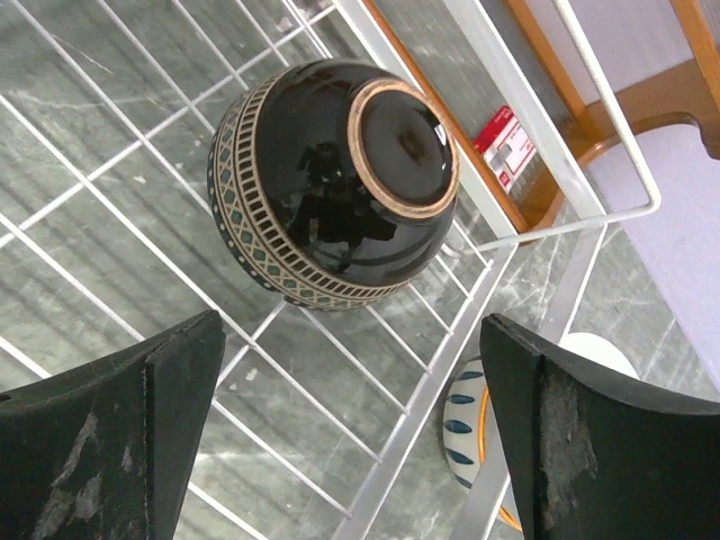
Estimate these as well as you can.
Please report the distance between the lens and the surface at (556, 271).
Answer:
approximately 398 mm
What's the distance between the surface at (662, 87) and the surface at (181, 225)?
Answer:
approximately 373 mm
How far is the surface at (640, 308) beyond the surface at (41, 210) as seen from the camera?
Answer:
approximately 303 mm
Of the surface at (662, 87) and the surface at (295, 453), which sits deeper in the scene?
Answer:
the surface at (662, 87)
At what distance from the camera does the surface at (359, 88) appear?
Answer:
approximately 156 mm
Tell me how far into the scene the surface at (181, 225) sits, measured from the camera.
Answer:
approximately 215 mm
